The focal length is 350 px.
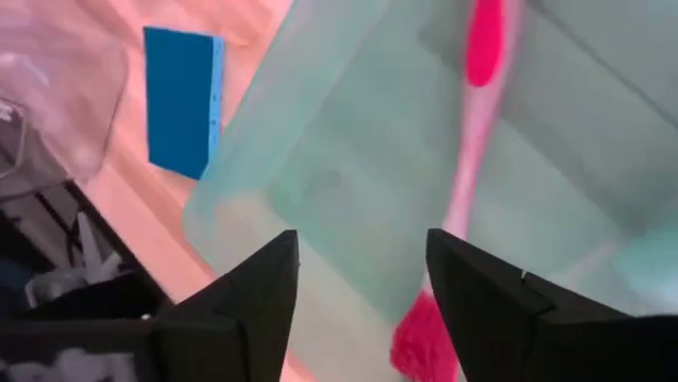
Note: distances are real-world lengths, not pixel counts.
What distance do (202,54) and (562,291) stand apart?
0.242 meters

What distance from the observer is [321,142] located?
222 mm

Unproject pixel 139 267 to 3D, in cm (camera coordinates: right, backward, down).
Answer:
(-20.0, -34.3, 7.6)

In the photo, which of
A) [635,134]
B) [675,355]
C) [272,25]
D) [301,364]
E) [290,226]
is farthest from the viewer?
[301,364]

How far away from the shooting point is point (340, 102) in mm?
210

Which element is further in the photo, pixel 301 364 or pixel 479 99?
pixel 301 364

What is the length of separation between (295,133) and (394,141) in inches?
2.65

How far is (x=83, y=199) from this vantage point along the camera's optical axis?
35.6 cm

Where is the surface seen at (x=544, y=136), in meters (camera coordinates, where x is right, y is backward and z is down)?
(0.102, -0.171, -0.027)

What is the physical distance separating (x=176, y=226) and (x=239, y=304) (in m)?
0.273

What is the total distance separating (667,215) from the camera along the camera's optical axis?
0.519ft

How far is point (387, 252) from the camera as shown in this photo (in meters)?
0.222

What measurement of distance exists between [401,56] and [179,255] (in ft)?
0.833

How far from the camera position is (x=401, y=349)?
208 mm

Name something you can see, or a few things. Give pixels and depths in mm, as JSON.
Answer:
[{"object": "red long-handled brush", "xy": [466, 159], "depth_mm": 187}]

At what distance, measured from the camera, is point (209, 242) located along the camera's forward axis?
0.290m

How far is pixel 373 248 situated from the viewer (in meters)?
0.225

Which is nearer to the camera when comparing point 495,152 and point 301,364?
point 495,152
